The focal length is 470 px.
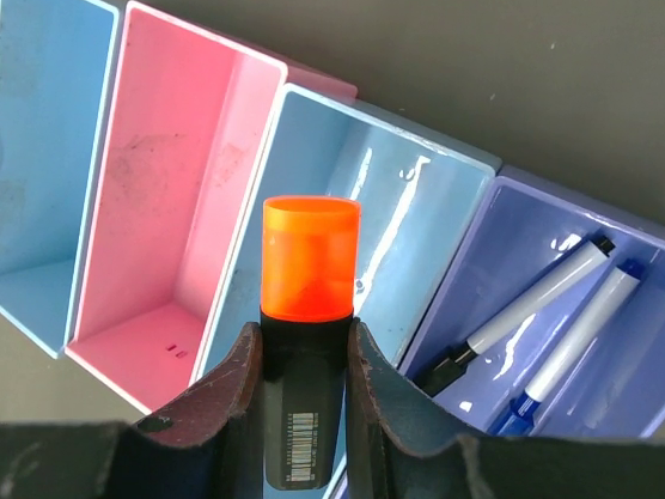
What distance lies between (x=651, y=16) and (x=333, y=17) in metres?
0.13

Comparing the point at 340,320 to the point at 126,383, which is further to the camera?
the point at 126,383

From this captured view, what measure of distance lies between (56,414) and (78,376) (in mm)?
56

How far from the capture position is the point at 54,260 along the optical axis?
0.946 feet

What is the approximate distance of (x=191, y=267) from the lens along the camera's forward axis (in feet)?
0.92

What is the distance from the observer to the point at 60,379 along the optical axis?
0.36 metres

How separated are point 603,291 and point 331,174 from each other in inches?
5.02

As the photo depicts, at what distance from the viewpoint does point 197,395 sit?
0.283ft

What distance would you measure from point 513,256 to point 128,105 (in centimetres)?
17.5

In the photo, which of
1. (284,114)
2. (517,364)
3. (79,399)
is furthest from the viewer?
(79,399)

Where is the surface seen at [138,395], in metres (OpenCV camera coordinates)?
(-0.093, 0.070, 0.218)

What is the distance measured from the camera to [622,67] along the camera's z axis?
18.0cm

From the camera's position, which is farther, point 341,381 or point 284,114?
point 284,114

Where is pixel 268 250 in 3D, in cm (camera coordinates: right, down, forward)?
(-1.7, 0.0, 12.4)

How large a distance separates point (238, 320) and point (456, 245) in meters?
0.11

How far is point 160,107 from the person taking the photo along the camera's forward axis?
210 mm

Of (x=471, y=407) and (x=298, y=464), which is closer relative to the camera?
(x=298, y=464)

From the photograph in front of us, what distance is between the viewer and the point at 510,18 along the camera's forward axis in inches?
7.53

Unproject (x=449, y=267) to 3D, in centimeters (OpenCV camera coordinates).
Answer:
(3.6, 0.6, 14.8)

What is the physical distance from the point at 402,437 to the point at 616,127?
17.3cm

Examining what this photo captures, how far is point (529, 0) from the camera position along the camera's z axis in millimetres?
187

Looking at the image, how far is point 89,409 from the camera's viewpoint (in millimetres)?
358

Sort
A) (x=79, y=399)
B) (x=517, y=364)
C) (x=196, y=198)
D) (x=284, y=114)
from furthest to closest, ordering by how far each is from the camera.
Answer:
(x=79, y=399) → (x=196, y=198) → (x=517, y=364) → (x=284, y=114)
